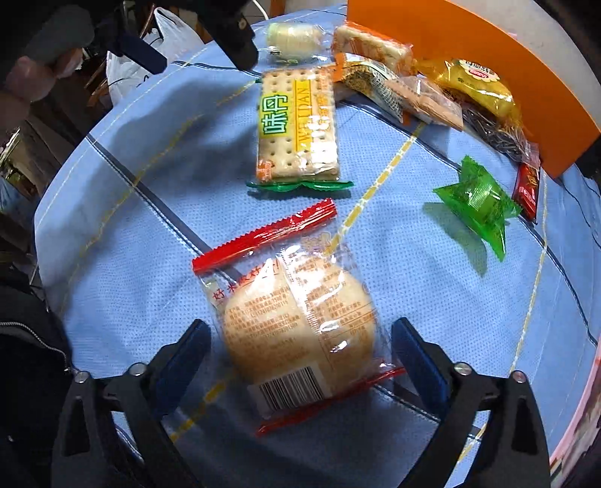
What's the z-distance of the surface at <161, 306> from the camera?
0.113 meters.

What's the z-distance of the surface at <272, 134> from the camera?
0.120 meters.

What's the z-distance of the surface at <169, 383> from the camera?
0.065 meters.

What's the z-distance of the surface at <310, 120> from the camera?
0.117 meters.

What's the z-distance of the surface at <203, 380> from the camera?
0.101 meters.

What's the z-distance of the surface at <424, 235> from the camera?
0.124 meters.

